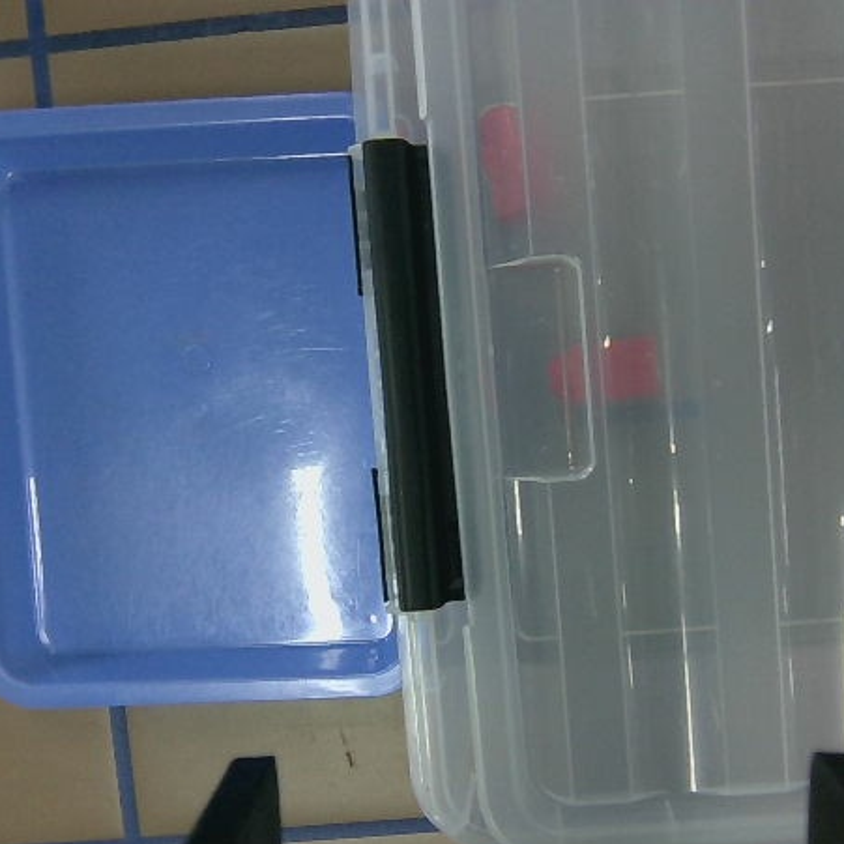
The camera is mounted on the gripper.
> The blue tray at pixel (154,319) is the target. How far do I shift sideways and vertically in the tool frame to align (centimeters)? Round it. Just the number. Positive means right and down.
-20, -10
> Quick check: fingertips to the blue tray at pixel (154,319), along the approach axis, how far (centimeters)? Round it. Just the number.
35
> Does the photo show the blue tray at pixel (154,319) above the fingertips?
yes
